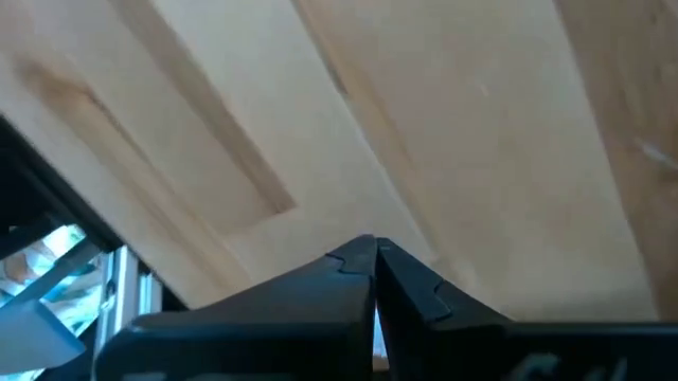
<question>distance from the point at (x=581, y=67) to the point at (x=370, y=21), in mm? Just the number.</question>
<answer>53</answer>
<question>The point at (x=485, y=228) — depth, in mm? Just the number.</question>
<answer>114</answer>
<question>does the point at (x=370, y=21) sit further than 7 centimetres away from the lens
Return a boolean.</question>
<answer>true</answer>
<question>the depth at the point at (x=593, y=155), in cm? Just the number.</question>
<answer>9.2</answer>
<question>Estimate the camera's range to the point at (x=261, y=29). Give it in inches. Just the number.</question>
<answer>3.9</answer>
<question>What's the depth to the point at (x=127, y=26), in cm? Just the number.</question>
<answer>10.8</answer>
